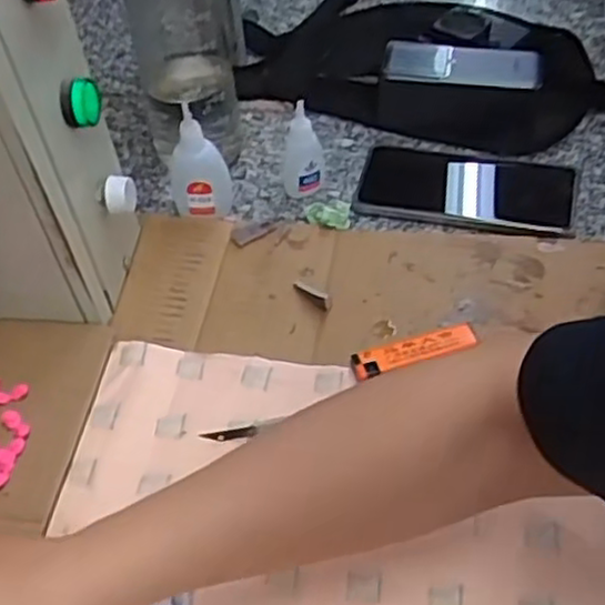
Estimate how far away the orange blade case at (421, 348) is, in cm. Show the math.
Edges: (351, 369), (473, 332)
True span ≈ 8.3 cm
Span in the image = √((473 − 351)² + (369 − 332)²) = 127 px
Focal length ≈ 800 px
Depth = focal length × true span ÷ span in the image = 800 × 8.3 ÷ 127 = 52.3 cm
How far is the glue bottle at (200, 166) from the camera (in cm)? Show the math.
Edges: (188, 103), (200, 217)
True span ≈ 8.6 cm
Span in the image = √((200 − 188)² + (217 − 103)²) = 115 px
Depth = focal length × true span ÷ span in the image = 800 × 8.6 ÷ 115 = 59.8 cm
